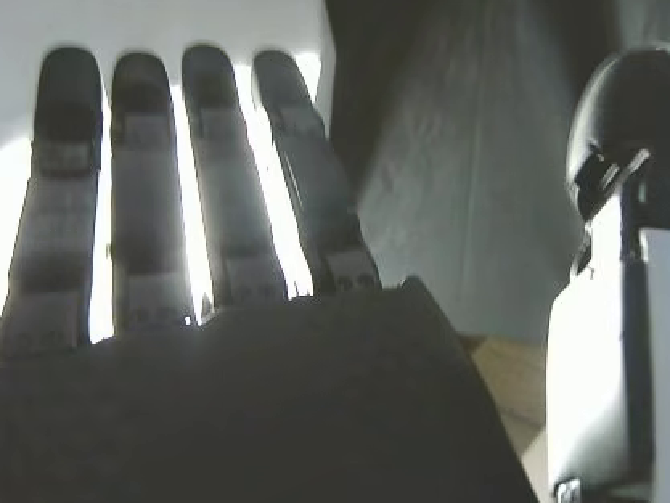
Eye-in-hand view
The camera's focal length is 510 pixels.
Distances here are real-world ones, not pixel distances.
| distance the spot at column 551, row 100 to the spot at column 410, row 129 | 24.3 cm |
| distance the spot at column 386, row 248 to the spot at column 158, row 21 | 67.7 cm |
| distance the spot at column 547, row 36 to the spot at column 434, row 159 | 28.4 cm |
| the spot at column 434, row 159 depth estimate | 89.0 cm |
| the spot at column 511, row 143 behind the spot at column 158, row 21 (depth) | 27.0 cm |
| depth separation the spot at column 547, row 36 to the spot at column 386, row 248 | 41.7 cm |
